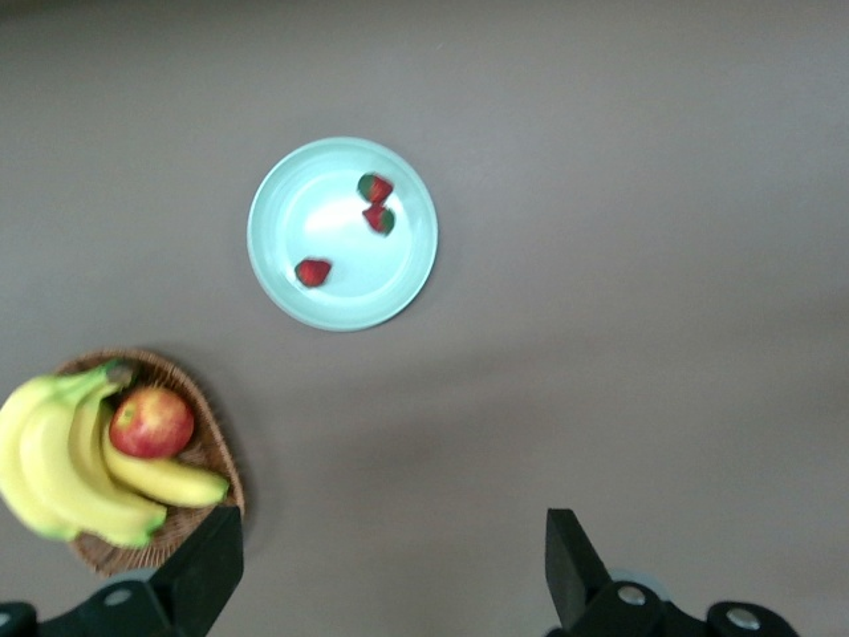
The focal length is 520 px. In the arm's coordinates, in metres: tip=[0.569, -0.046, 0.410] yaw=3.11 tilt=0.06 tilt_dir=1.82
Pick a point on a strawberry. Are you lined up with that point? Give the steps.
Strawberry: pixel (373, 186)
Spot straight below the gripper: (413, 325)
Offset right in the image ≈ -0.036 m
Offset up in the image ≈ 0.149 m
Image right, in the arm's axes = (cos(yaw), sin(yaw)) = (cos(3.11), sin(3.11)) = (-1.000, 0.032)
Image up, in the arm's axes = (-sin(yaw), cos(yaw)) = (-0.032, -1.000)
Move = offset right × image right + offset up × image up = -0.036 × (-1.000, 0.032) + 0.149 × (-0.032, -1.000) = (0.031, -0.150) m
New position = tip + move = (0.569, -0.046) + (0.031, -0.150) = (0.600, -0.196) m
Length of the move = √(0.031² + (-0.150)²) = 0.153 m
Lined up (within 0.02 m)? 0.153 ≥ 0.02, so no
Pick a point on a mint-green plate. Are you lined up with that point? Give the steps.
Mint-green plate: pixel (308, 206)
Spot straight below the gripper: (413, 325)
Offset right in the image ≈ -0.108 m
Offset up in the image ≈ 0.133 m
Image right, in the arm's axes = (cos(yaw), sin(yaw)) = (cos(3.11), sin(3.11)) = (-1.000, 0.032)
Image up, in the arm's axes = (-sin(yaw), cos(yaw)) = (-0.032, -1.000)
Move = offset right × image right + offset up × image up = -0.108 × (-1.000, 0.032) + 0.133 × (-0.032, -1.000) = (0.104, -0.136) m
New position = tip + move = (0.569, -0.046) + (0.104, -0.136) = (0.673, -0.182) m
Length of the move = √(0.104² + (-0.136)²) = 0.171 m
Lined up (within 0.02 m)? 0.171 ≥ 0.02, so no
